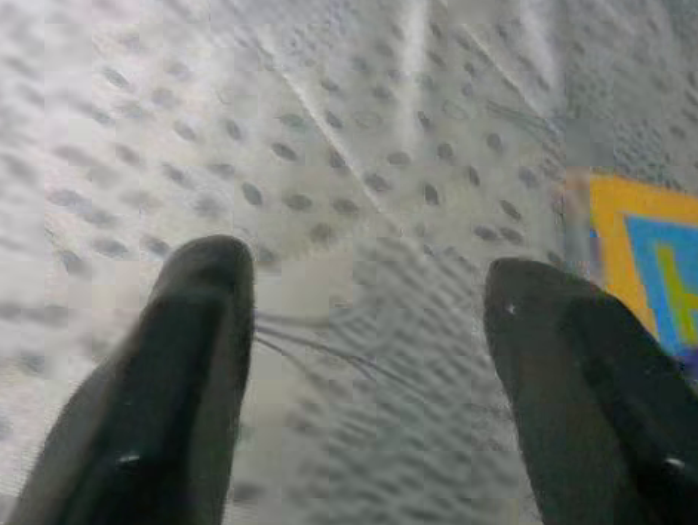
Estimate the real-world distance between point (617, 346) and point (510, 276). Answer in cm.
2.8cm.
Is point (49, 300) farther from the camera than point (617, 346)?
Yes.
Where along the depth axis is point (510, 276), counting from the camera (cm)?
9.7cm.
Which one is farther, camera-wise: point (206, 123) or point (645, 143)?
Point (645, 143).
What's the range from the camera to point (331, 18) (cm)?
24.3cm.
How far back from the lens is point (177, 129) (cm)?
20.1cm.
